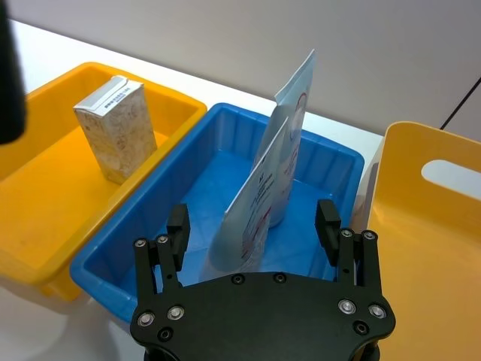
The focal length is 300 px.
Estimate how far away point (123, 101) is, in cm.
27.0
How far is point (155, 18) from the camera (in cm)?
44.7
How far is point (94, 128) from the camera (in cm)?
26.9
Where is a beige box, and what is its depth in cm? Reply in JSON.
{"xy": [113, 116], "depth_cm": 26.4}
